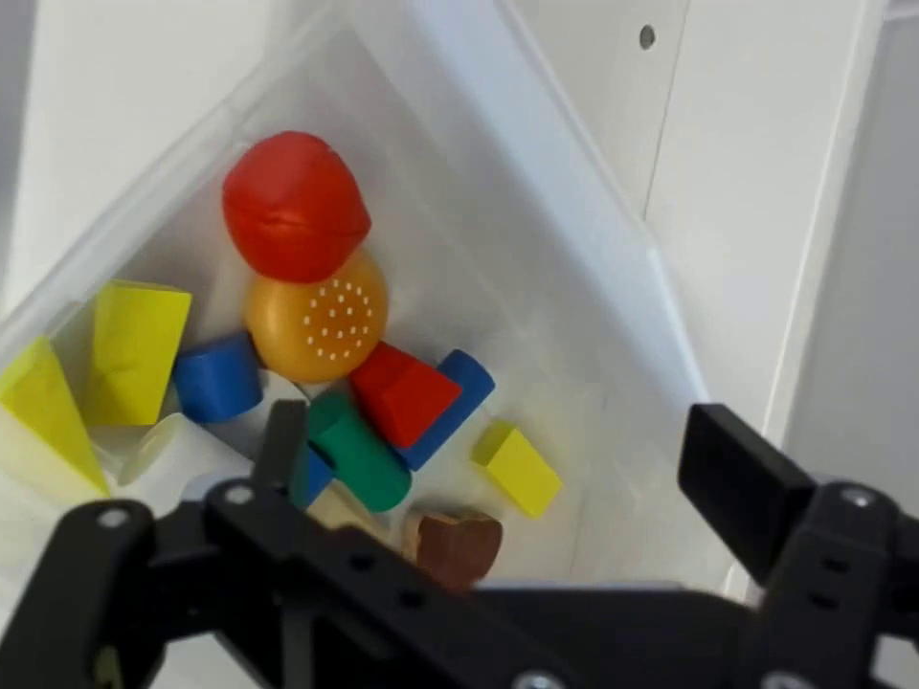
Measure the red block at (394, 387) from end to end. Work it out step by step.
True span ≈ 4.3 cm
Edge pixels: (366, 361), (433, 423)
Span in pixels = sqrt((433 - 366)^2 + (423 - 361)^2) = 91 px
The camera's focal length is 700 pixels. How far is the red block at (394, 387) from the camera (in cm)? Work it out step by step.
Distance from the camera = focal length * true span / span in pixels = 700 * 4.3 / 91 = 33.1 cm
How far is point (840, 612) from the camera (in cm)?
8.2
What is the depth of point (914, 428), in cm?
33.8
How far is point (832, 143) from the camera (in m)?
0.362
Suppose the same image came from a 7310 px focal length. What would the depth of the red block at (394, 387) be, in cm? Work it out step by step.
Distance from the camera = focal length * true span / span in pixels = 7310 * 4.3 / 91 = 345.4 cm
